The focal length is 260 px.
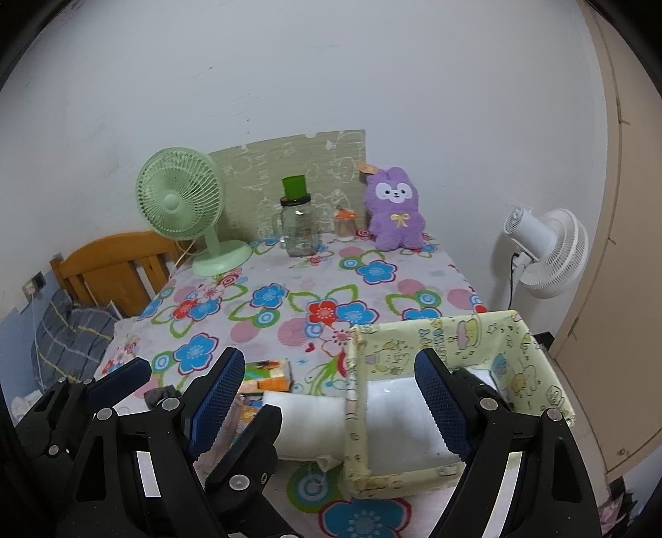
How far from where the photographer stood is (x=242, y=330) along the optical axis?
1.318 ft

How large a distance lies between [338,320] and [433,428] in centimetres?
22.5

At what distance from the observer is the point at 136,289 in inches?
30.78

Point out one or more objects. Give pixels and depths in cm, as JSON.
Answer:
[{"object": "box", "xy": [439, 331], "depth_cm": 24.0}]

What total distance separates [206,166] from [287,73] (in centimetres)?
32.9

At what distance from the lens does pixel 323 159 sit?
605mm

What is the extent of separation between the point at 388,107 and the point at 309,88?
20.4 cm

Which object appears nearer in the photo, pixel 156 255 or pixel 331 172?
pixel 331 172

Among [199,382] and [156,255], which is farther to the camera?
[156,255]

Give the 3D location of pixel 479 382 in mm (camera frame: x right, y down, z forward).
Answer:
(158, 104, 220)

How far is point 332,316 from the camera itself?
1.345ft

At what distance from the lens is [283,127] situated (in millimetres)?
556

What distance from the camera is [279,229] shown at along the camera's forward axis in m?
0.711

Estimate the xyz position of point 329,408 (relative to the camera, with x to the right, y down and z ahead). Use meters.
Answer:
(0.000, 0.127, 0.237)

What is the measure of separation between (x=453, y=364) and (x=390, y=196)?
42.1 centimetres

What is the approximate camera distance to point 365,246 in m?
0.613

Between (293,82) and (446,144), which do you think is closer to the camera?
(293,82)

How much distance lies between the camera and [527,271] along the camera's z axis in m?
0.587
